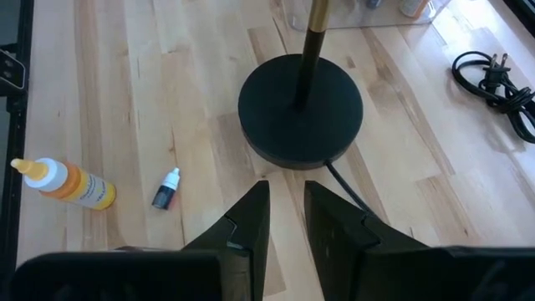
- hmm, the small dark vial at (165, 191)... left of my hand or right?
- left
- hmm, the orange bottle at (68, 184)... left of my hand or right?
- left
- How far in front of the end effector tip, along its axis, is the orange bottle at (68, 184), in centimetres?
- about 12.3 centimetres
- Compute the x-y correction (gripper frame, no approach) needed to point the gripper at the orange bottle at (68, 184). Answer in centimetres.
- left: 19.2 centimetres, down: 6.1 centimetres
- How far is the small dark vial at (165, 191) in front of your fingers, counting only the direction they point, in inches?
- about 6.7 inches
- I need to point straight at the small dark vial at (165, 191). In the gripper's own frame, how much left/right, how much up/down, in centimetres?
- left: 12.3 centimetres, down: 9.5 centimetres
